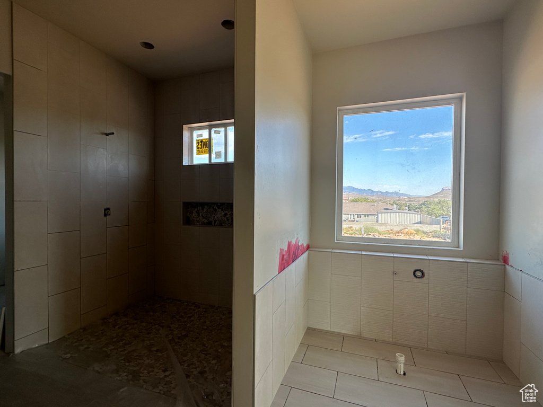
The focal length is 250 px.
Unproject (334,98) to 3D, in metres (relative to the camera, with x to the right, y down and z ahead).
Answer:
(0.61, -1.01, 2.42)

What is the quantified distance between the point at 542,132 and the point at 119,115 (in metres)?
3.63

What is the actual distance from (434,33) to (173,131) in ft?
9.33

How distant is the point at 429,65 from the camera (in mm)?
2152

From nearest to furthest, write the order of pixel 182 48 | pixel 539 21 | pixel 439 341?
pixel 539 21 < pixel 439 341 < pixel 182 48

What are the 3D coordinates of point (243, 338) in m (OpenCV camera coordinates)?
(-0.14, 0.70, 1.30)

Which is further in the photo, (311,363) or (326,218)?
(326,218)

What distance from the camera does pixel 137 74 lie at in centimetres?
301

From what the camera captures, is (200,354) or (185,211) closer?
(200,354)

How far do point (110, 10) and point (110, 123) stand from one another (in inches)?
42.4

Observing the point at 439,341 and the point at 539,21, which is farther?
the point at 439,341

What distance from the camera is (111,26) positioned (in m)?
2.19

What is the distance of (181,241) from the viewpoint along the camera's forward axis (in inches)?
124

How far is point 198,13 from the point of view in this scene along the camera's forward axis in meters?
2.01

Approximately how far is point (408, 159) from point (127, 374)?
9.25ft

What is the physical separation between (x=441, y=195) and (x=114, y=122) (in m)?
3.34

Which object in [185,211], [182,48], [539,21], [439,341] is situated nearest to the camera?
[539,21]

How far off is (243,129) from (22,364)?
7.68 feet

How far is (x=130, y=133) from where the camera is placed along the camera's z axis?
2930 millimetres

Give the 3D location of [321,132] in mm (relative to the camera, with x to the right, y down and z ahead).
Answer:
(492, -695, 2469)

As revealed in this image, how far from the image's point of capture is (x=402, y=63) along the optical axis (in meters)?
2.22

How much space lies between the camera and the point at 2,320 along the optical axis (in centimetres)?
198

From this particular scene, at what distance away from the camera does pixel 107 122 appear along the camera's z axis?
2666mm
